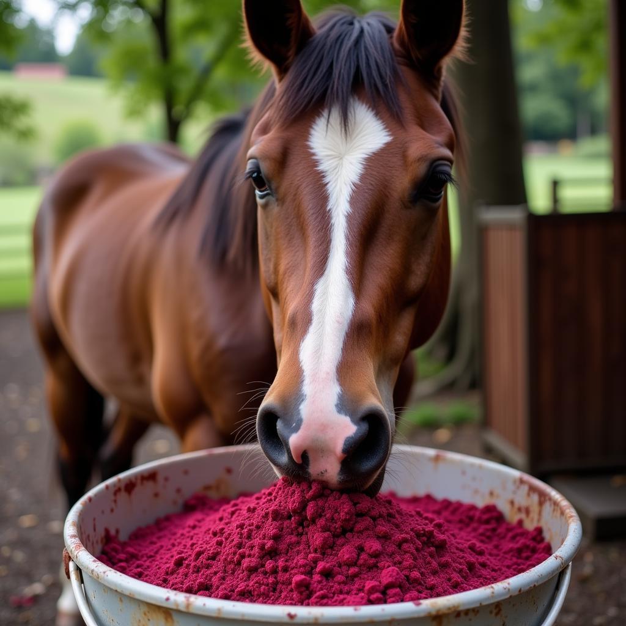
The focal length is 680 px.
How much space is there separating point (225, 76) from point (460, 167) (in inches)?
422

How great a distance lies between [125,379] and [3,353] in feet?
26.9

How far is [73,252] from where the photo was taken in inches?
144

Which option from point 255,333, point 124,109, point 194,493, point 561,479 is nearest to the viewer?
point 194,493

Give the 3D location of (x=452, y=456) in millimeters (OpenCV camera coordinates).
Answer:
(327, 338, 1604)

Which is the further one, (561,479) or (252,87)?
(252,87)

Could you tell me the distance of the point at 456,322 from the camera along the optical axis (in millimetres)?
7074

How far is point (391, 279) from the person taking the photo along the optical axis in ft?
4.65

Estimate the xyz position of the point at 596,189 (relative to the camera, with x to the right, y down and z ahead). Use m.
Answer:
(12.33, -5.36, 29.70)

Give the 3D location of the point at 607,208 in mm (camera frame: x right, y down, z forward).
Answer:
(2415, -853, 5590)

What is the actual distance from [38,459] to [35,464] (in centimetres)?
17

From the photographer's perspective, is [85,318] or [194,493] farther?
[85,318]

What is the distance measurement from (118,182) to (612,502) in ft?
11.3

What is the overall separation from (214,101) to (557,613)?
1145 centimetres

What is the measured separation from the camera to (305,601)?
1053mm

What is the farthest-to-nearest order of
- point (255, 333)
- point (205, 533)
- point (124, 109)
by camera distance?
point (124, 109) → point (255, 333) → point (205, 533)

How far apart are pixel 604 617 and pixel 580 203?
9.32 metres

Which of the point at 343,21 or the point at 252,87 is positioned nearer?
the point at 343,21

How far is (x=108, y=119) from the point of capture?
155ft

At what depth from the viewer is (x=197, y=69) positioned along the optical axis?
12.5 meters

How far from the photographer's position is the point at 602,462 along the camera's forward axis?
4.53 meters

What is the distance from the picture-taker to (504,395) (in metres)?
4.98

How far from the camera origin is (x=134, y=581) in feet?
3.30
